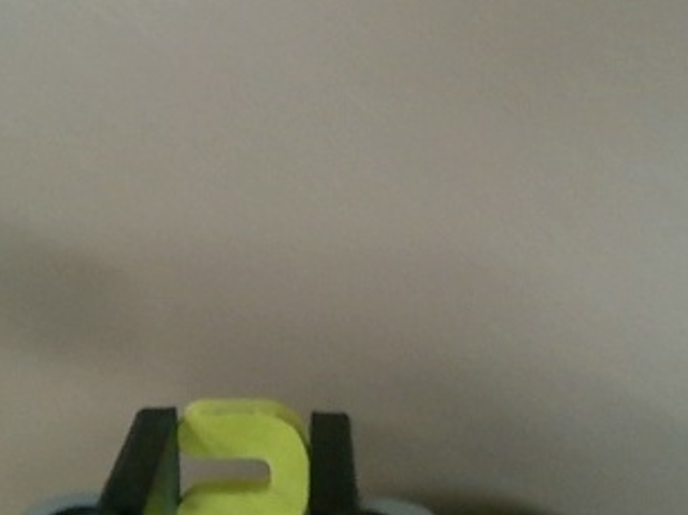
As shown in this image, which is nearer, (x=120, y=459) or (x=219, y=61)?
(x=120, y=459)

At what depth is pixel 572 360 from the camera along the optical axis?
0.251 metres

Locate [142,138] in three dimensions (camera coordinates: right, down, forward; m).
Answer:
(-0.054, -0.032, 0.229)

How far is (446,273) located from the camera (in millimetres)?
243

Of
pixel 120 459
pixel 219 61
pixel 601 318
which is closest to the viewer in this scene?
pixel 120 459

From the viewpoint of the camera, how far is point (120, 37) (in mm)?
224

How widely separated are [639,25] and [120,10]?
0.465 feet

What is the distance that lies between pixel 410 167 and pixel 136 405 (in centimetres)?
9.9

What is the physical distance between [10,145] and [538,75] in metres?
0.144

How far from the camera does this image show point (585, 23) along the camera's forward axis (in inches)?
9.27

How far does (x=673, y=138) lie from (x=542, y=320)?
6.2 centimetres

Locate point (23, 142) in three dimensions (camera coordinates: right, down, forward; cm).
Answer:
(-8.5, -3.0, 22.6)

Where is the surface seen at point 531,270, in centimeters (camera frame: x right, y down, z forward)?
(5.2, 0.3, 24.5)

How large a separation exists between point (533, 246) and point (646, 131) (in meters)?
0.045

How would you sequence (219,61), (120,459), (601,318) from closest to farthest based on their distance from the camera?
(120,459) < (219,61) < (601,318)

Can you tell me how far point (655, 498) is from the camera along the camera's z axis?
0.852 ft

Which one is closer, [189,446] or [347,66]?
[189,446]

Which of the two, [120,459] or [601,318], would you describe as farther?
[601,318]

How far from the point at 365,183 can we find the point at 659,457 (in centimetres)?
11.5

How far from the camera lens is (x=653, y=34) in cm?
23.8

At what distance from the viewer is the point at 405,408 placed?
0.814 ft

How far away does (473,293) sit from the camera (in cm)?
24.5

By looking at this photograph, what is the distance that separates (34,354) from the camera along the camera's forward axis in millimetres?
235
